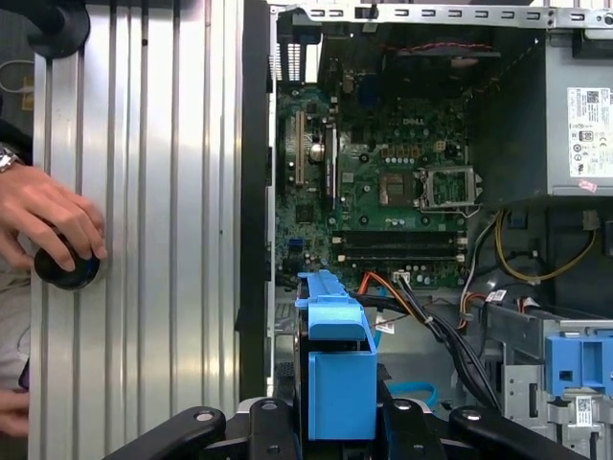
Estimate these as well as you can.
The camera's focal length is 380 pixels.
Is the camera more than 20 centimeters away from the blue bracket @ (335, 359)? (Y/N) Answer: N
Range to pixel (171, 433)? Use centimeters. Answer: 9.8
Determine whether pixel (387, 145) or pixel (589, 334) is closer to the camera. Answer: pixel (589, 334)
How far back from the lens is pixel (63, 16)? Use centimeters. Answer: 46.7
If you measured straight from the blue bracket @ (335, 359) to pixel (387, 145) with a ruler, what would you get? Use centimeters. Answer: 38.9
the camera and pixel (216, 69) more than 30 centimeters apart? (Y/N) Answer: Y
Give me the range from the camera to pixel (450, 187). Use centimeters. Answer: 46.1
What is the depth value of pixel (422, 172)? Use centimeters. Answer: 45.7
